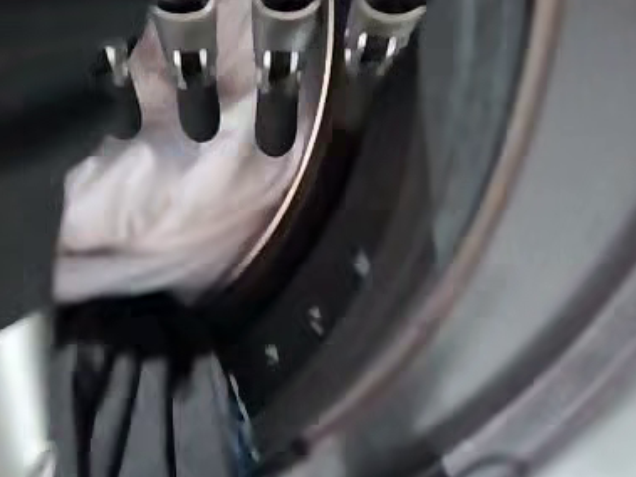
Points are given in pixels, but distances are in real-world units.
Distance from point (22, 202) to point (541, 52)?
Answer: 5.9 inches.
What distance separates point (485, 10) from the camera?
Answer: 6.2 inches.
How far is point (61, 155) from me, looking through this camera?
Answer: 2.2 inches.
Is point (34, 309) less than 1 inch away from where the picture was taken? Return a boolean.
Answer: False
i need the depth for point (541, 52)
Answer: 6.4 inches.
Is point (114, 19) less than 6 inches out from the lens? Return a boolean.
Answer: True
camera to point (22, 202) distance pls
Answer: 2.2 inches.
